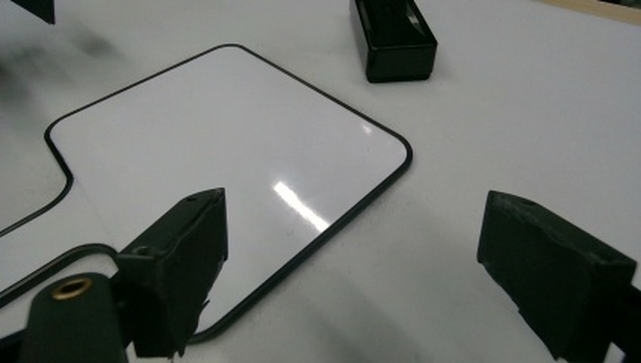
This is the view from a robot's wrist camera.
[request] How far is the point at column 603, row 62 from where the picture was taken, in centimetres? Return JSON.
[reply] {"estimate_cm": 24.8}
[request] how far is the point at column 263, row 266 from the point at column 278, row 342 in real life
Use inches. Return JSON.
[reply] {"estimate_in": 1.3}
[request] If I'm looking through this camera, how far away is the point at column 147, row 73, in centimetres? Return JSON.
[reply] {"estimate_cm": 27.7}
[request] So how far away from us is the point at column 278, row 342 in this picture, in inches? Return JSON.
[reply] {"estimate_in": 5.3}
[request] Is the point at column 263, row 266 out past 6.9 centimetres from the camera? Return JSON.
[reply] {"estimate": true}
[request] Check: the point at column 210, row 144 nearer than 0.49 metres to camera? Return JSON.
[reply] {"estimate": true}
